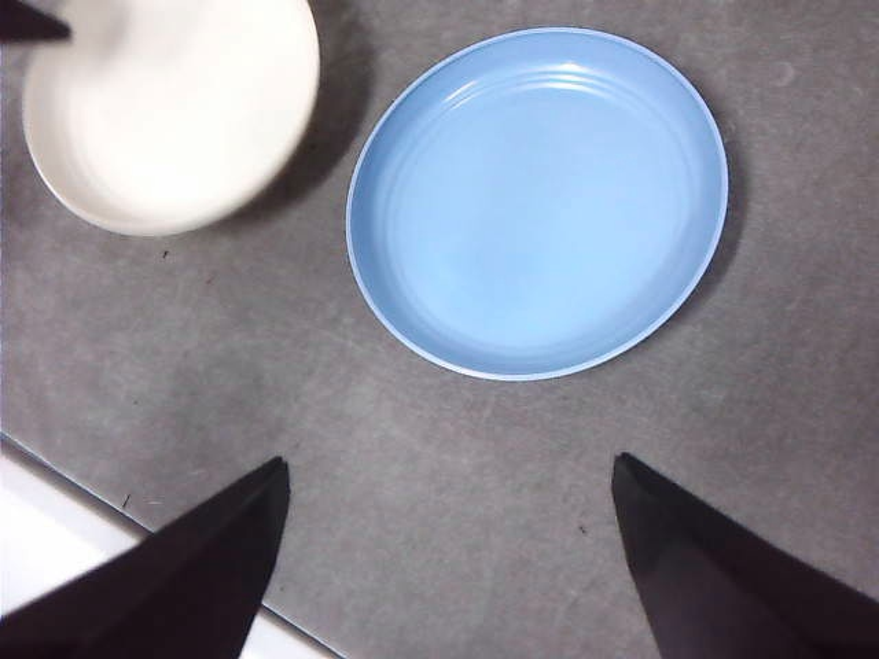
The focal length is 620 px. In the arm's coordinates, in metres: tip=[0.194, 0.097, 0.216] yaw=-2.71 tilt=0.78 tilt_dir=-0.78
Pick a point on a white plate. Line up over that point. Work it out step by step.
White plate: at (172, 109)
Going straight down, the gripper lands at: (582, 522)
Offset right in the image ≈ -0.262 m
Offset up in the image ≈ 0.275 m
Image right, in the arm's axes = (cos(yaw), sin(yaw)) = (cos(-2.71), sin(-2.71)) = (-0.908, -0.418)
Image up, in the arm's axes = (-sin(yaw), cos(yaw)) = (0.418, -0.908)
Move = offset right · image right + offset up · image up = -0.262 · (-0.908, -0.418) + 0.275 · (0.418, -0.908) = (0.353, -0.140) m
New position = tip + move = (0.194, 0.097) + (0.353, -0.140) = (0.547, -0.043) m
Distance to move = √(0.353² + (-0.140)²) = 0.380 m
Lined up before moving (within 0.02 m)? 0.380 ≥ 0.02, so no
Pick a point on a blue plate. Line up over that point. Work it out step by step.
Blue plate: at (539, 192)
Going straight down, the gripper lands at: (582, 522)
Offset right in the image ≈ -0.012 m
Offset up in the image ≈ 0.175 m
Image right, in the arm's axes = (cos(yaw), sin(yaw)) = (cos(-2.71), sin(-2.71)) = (-0.908, -0.418)
Image up, in the arm's axes = (-sin(yaw), cos(yaw)) = (0.418, -0.908)
Move = offset right · image right + offset up · image up = -0.012 · (-0.908, -0.418) + 0.175 · (0.418, -0.908) = (0.084, -0.154) m
New position = tip + move = (0.194, 0.097) + (0.084, -0.154) = (0.278, -0.057) m
Distance to move = √(0.084² + (-0.154)²) = 0.175 m
Lined up before moving (within 0.02 m)? 0.175 ≥ 0.02, so no
